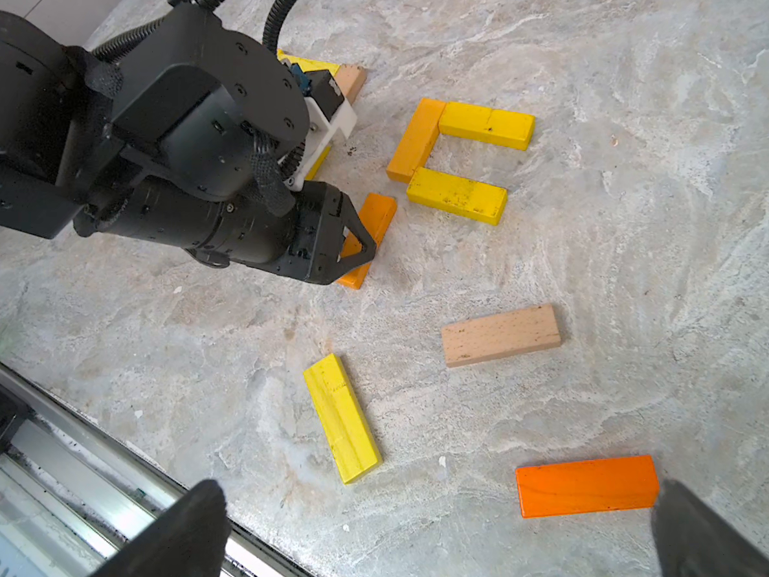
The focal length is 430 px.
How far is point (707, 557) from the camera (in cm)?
7.3
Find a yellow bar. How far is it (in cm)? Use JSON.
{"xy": [474, 123], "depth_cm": 42.7}
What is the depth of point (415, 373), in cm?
35.1
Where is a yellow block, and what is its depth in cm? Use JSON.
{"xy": [353, 447], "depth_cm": 32.5}
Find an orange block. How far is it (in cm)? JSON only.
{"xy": [599, 484], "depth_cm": 28.7}
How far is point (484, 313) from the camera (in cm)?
36.1
